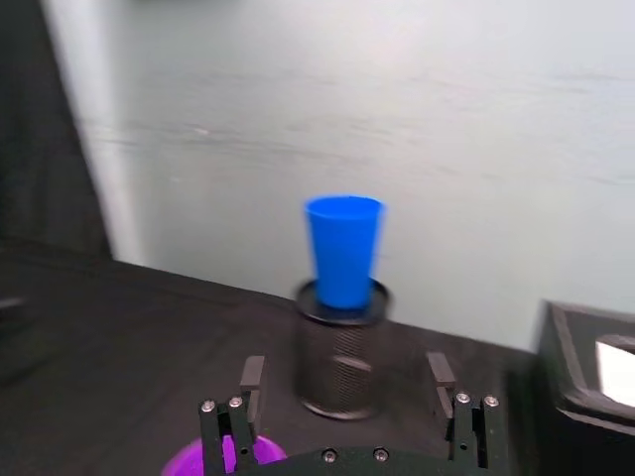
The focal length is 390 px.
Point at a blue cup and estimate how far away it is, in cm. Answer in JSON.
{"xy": [344, 222], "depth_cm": 28.3}
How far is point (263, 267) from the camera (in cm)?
89.7
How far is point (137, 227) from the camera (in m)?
1.011
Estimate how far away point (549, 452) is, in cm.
24.6
